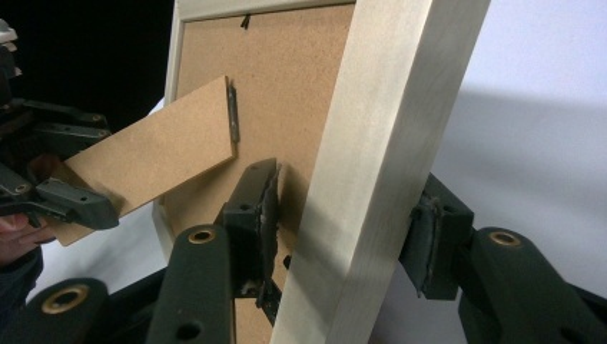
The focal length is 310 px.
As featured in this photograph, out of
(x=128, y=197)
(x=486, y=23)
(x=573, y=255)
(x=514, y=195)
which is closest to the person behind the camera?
(x=573, y=255)

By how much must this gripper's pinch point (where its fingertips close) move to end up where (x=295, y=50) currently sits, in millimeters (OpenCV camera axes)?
(-12, -51, 2)

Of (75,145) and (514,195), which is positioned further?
(75,145)

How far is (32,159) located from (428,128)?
0.867 feet

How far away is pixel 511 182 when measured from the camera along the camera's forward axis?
0.508ft

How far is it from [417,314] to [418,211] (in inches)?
3.77

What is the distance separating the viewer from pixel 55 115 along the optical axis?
0.22 m

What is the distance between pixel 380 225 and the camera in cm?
7.1

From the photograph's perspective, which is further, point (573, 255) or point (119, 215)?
point (119, 215)

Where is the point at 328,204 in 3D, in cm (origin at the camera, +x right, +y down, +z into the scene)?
(0.6, 0.8, 7.5)

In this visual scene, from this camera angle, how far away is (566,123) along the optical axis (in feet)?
0.52

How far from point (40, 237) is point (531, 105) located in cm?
36.7

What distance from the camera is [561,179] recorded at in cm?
14.4

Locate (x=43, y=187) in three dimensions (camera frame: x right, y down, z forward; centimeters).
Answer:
(-14.2, 0.8, 16.9)

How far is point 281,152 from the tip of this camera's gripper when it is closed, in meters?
0.02

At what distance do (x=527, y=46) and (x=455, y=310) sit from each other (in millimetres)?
169

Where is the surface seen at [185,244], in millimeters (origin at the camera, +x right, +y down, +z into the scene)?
(-25, 16, 67)

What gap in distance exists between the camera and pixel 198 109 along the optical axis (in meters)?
0.17

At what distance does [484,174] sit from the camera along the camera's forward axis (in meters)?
0.16

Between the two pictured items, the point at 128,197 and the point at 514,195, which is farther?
the point at 128,197

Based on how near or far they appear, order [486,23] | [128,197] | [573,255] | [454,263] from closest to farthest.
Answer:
[454,263] → [573,255] → [128,197] → [486,23]

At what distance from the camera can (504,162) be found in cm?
16.2

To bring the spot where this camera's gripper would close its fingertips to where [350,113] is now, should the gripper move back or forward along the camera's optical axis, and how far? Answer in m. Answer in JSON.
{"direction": "back", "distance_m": 0.030}

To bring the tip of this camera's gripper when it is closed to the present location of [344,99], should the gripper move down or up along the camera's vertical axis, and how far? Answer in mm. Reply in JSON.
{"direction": "up", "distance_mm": 26}

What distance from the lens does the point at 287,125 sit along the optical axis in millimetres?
115

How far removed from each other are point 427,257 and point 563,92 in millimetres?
160

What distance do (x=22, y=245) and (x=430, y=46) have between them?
0.34 meters
